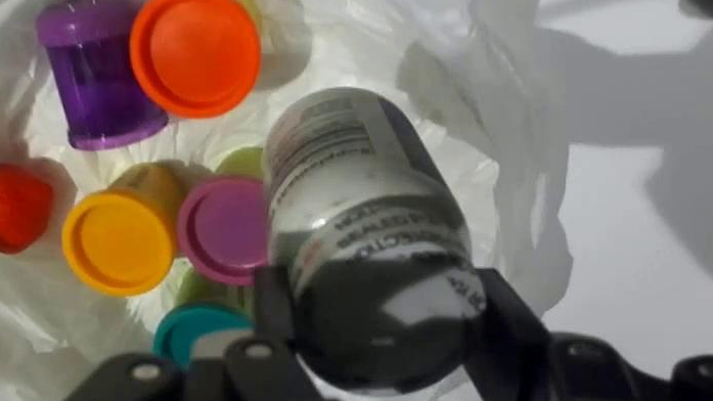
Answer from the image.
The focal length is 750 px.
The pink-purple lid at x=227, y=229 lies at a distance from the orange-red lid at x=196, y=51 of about 3.1 inches.
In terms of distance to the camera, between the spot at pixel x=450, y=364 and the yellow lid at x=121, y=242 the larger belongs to the yellow lid at x=121, y=242.
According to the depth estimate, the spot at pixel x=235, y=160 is 13.9 inches from the camera.
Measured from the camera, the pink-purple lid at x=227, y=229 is 12.5 inches away.
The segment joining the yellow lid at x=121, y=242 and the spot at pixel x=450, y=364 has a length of 8.0 inches.
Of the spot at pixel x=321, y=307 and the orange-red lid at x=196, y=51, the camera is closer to the spot at pixel x=321, y=307.
